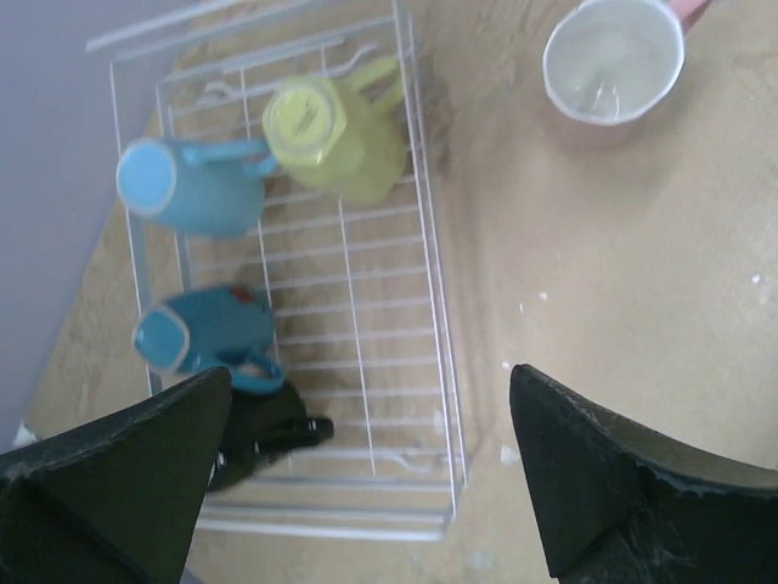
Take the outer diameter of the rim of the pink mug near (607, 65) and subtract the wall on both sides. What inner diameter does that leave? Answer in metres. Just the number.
0.07
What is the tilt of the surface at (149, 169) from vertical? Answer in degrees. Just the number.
86
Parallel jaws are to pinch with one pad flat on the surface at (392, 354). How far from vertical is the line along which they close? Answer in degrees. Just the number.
3
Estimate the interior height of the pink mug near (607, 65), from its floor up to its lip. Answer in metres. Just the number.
0.11
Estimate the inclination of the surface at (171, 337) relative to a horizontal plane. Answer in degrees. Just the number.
3
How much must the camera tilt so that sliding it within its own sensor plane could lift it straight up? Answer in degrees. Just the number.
73
